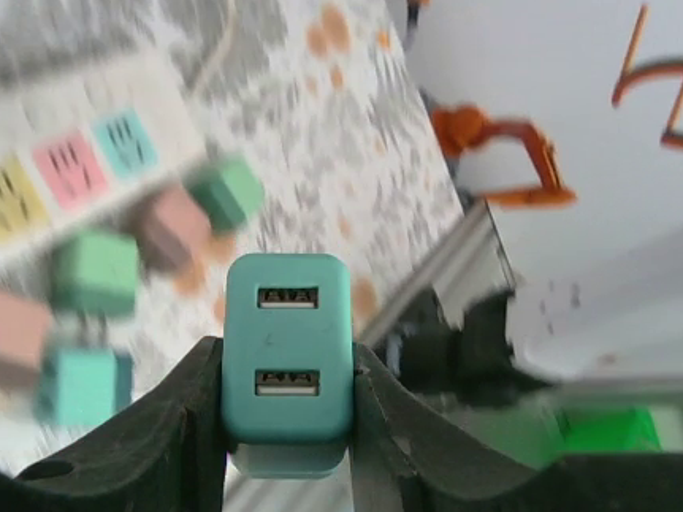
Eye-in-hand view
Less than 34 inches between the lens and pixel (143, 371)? Yes.
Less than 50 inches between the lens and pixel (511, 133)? Yes.
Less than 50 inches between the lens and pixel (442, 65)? Yes.
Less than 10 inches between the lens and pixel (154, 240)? No.
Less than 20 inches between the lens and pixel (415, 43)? No.
